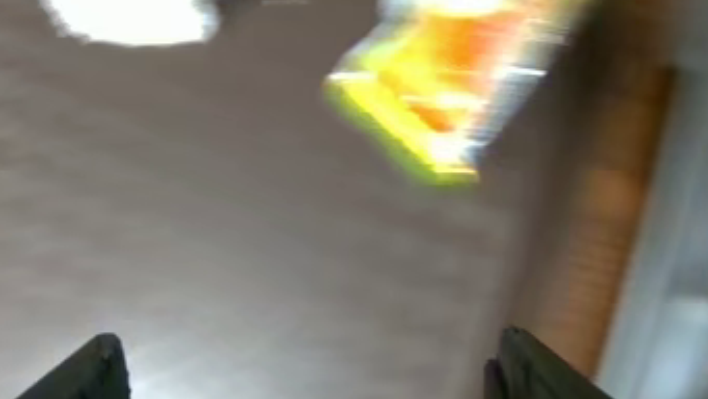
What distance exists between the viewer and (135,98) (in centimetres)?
25.1

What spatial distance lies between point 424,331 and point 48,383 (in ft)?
0.597

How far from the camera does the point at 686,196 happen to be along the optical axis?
0.798ft

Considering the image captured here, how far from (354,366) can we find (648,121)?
0.448ft

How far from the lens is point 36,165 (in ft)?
0.824

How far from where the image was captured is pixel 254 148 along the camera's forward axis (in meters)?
0.250

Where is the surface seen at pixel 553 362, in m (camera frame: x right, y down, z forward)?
(0.024, 0.020, 0.086)

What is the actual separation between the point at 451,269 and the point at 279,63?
0.324 ft

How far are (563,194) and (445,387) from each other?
8.1cm

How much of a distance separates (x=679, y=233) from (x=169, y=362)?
0.188m

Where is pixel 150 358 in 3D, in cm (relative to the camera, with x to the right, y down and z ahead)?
(-7.7, 5.9, 25.2)

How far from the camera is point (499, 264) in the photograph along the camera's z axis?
0.818 feet

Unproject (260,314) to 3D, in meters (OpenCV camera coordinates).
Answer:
(-0.035, 0.042, 0.251)

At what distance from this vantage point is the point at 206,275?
0.251m

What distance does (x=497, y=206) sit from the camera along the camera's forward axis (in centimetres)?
24.9

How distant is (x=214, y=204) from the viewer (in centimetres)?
25.1

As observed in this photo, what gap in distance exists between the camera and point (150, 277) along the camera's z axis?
0.251 m

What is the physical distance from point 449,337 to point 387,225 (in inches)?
1.80
